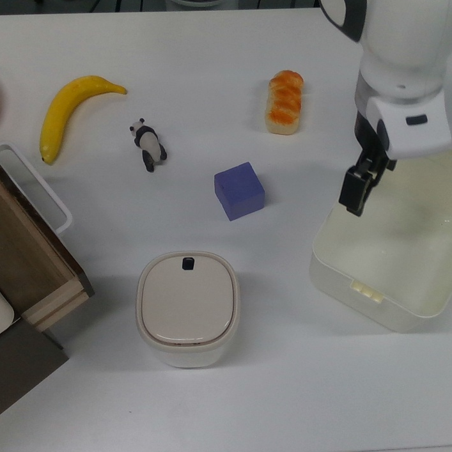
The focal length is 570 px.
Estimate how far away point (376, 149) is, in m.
0.659
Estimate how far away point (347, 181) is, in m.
0.680
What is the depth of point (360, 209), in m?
0.746
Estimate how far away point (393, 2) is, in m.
0.498
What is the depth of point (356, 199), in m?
0.693
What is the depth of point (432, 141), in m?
0.574
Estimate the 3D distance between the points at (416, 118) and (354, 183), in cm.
12.3
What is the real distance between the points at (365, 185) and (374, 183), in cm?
3.7
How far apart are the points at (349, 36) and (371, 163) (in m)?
0.164
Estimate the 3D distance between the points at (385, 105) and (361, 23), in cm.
8.4
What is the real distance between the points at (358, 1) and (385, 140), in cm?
13.9
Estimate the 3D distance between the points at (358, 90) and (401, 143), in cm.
8.1
